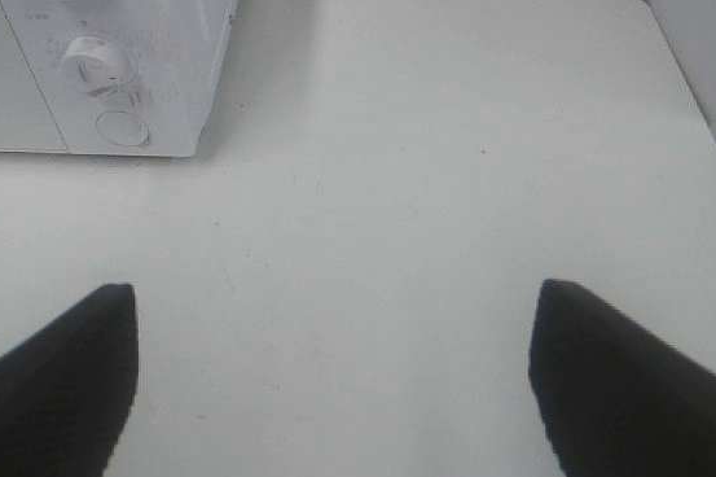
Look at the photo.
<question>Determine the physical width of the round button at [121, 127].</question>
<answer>To grasp the round button at [121, 127], the gripper must open about 1.4 inches.</answer>
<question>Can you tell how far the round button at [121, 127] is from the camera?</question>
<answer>From the lens, the round button at [121, 127] is about 17.7 inches away.</answer>
